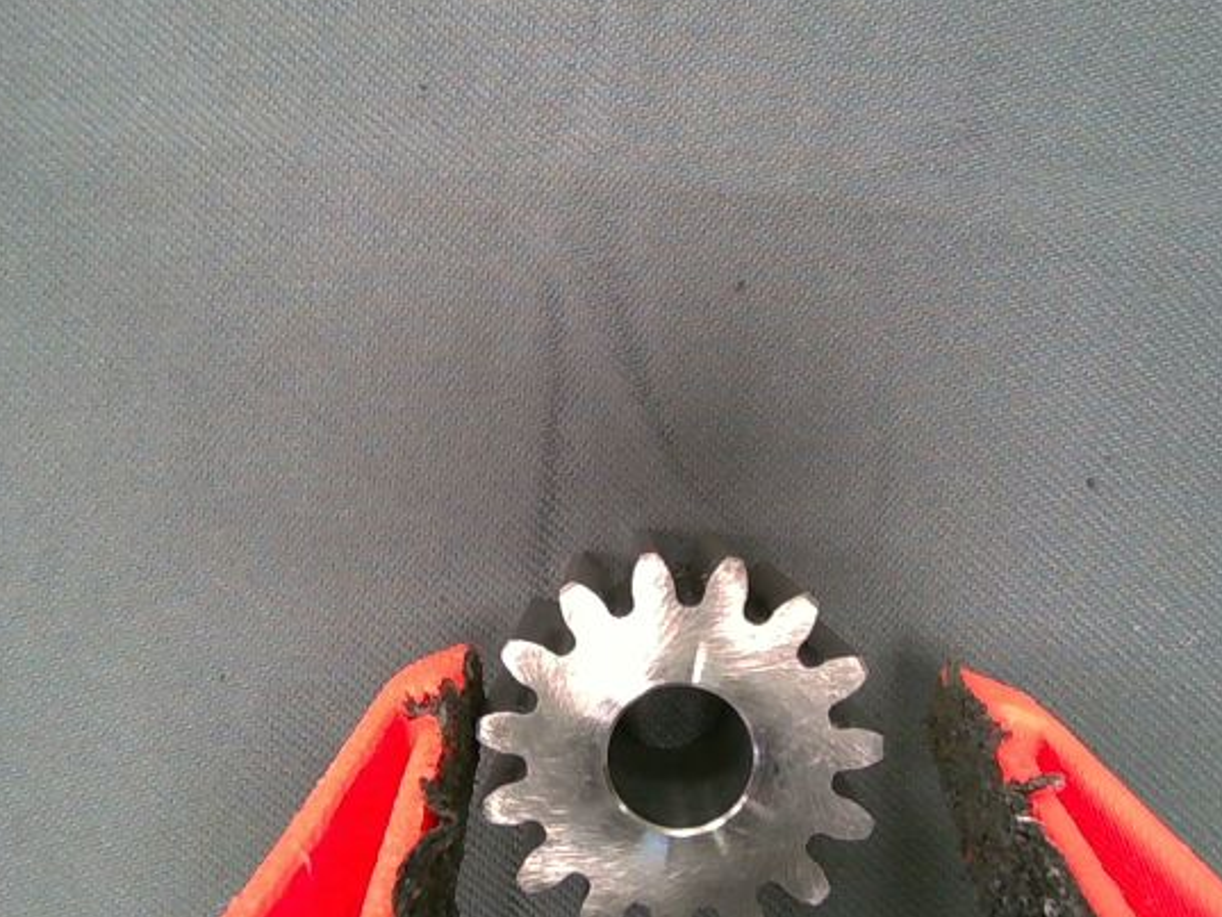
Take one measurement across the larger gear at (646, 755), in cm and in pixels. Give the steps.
Real size ≈ 3.8 cm
Edge pixels: (510, 755), (879, 755)
Size in the image = 879 - 510 = 369 px
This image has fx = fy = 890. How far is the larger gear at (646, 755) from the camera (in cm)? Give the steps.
Distance from the camera = focal length · real size / size in the image = 890 · 3.8 / 369 = 9.2 cm
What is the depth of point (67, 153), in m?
0.112
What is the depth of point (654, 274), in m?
0.113
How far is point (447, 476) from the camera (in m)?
0.115
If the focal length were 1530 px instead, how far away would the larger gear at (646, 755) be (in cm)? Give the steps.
Distance from the camera = focal length · real size / size in the image = 1530 · 3.8 / 369 = 15.8 cm
